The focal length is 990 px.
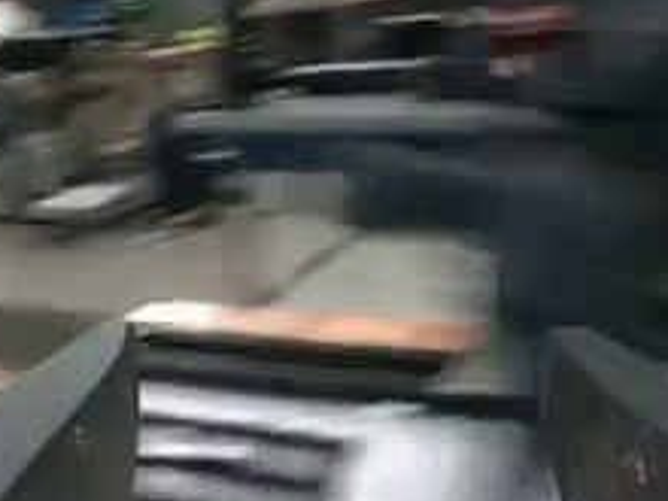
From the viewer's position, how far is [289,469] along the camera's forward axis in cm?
52.2

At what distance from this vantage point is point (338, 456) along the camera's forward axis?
50.1cm

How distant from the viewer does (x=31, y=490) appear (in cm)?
6.9

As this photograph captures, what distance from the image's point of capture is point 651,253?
25.9 cm

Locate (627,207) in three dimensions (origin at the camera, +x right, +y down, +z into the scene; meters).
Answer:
(0.074, -0.011, 0.257)

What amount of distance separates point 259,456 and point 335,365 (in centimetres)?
19.5

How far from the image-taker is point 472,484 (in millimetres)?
568

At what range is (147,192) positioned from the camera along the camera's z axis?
4.558 meters

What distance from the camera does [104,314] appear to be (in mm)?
3461

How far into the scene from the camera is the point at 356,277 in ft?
12.073

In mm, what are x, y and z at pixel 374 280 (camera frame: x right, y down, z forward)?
(140, 106, 3633)

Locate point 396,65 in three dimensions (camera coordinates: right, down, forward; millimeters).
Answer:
(72, -222, 1176)

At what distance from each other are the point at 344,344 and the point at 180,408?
0.462ft

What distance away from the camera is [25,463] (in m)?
0.071
